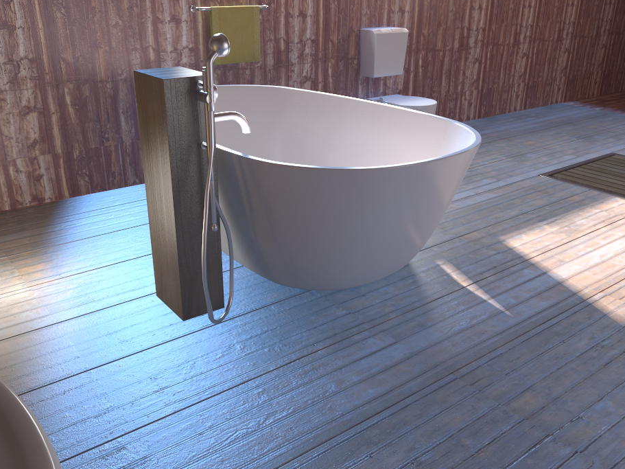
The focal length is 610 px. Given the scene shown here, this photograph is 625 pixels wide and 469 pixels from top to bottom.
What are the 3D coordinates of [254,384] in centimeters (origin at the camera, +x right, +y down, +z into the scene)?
(-20, 51, 206)

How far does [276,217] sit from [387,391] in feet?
2.55

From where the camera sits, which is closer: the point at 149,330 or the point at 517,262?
the point at 149,330

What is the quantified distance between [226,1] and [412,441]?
126 inches

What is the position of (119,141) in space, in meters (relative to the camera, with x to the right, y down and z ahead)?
(-1.24, -0.60, 3.88)

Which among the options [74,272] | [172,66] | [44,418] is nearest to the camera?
[44,418]

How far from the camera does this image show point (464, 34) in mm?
5512

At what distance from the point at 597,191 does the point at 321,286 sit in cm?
234

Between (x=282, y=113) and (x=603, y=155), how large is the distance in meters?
2.66

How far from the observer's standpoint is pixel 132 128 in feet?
12.8

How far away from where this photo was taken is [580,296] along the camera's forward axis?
2.67 meters

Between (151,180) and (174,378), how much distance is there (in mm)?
770

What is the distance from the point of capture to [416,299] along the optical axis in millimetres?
2633

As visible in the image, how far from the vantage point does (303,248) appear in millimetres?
2423

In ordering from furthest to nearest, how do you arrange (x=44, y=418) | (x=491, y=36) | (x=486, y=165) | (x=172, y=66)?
1. (x=491, y=36)
2. (x=486, y=165)
3. (x=172, y=66)
4. (x=44, y=418)

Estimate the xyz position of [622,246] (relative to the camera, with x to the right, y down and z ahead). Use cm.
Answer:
(160, 6, 318)

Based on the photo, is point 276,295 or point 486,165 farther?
point 486,165

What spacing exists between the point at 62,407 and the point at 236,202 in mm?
1012

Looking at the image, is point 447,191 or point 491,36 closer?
point 447,191

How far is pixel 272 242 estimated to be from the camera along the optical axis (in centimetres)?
247

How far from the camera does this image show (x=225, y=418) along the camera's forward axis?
1904mm

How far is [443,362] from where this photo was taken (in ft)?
7.23

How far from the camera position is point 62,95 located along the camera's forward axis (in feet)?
11.7
